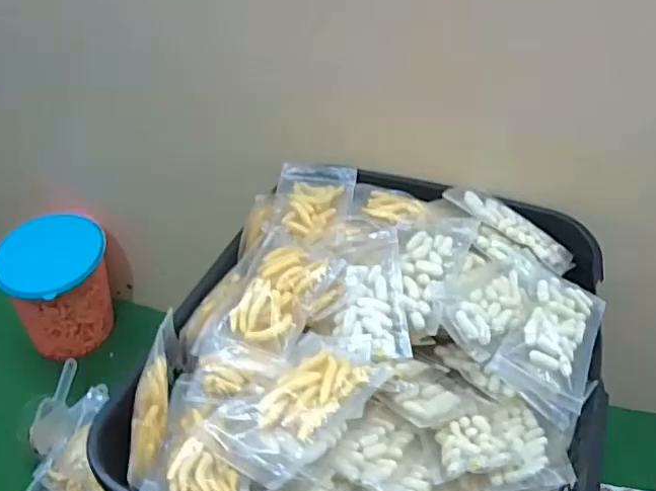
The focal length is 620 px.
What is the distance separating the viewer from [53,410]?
3.016ft

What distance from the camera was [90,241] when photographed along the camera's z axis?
98.5 centimetres

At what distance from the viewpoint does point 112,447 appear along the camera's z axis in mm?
480

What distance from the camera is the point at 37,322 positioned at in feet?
3.285

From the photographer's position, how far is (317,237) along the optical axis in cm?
70.9

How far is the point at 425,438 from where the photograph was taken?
571mm

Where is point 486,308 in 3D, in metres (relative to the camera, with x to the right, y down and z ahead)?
(0.161, 0.064, 0.617)

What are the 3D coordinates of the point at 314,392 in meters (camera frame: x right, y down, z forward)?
(-0.013, 0.127, 0.531)

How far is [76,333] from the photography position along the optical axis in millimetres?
1063

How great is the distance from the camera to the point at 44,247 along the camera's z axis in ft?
3.237

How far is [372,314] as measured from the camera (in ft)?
2.052
